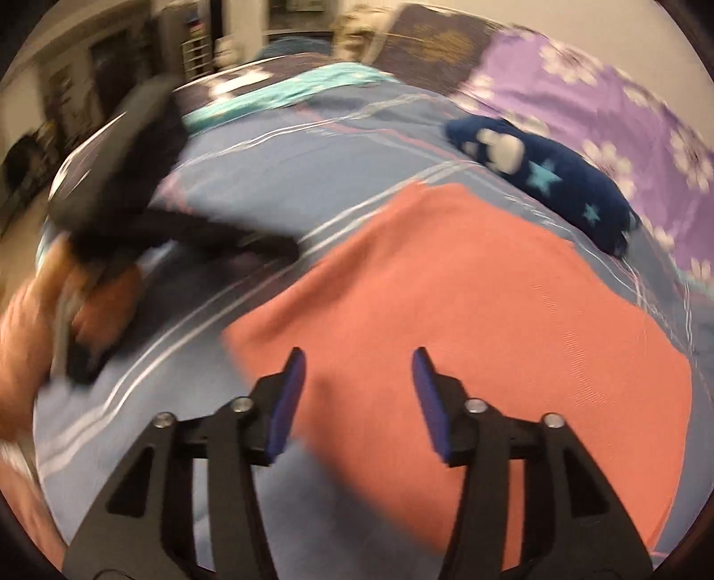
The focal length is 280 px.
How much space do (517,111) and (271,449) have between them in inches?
41.90

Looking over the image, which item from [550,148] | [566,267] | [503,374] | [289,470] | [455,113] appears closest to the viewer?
[289,470]

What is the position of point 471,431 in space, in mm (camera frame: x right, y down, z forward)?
(33, 43, 66)

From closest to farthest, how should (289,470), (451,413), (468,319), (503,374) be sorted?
(451,413)
(289,470)
(503,374)
(468,319)

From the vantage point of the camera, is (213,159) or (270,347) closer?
(270,347)

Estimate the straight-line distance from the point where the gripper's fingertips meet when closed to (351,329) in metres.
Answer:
0.032

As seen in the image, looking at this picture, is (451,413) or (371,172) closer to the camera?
(451,413)

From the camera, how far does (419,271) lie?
0.190 meters

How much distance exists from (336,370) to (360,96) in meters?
0.630

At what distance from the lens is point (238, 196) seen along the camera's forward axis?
260 millimetres

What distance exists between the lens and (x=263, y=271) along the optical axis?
0.628ft

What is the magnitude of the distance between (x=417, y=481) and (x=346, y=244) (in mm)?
161

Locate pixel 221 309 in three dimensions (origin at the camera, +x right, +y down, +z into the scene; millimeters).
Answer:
(-91, 18, 167)

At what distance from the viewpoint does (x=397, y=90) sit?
1.942 ft

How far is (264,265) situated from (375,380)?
0.380 feet

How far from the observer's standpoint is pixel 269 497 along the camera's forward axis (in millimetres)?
97

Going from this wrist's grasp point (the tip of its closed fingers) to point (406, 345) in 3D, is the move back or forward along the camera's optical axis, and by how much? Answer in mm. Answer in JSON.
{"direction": "forward", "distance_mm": 25}

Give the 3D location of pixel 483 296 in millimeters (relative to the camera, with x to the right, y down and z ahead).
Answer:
(89, 10, 182)

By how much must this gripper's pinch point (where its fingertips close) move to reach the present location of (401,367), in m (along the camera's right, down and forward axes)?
(0.023, 0.011, 0.016)

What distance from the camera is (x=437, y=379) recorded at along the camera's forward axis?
9.2 centimetres

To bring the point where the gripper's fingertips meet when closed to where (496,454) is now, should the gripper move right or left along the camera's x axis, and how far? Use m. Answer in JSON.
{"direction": "right", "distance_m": 0.034}

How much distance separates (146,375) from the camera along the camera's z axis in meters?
0.130

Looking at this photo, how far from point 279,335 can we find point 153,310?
10.6 cm

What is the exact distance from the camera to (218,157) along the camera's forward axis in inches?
13.23

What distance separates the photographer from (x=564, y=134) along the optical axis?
61.7 cm

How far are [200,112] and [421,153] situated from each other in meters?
0.483

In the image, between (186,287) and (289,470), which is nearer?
(289,470)
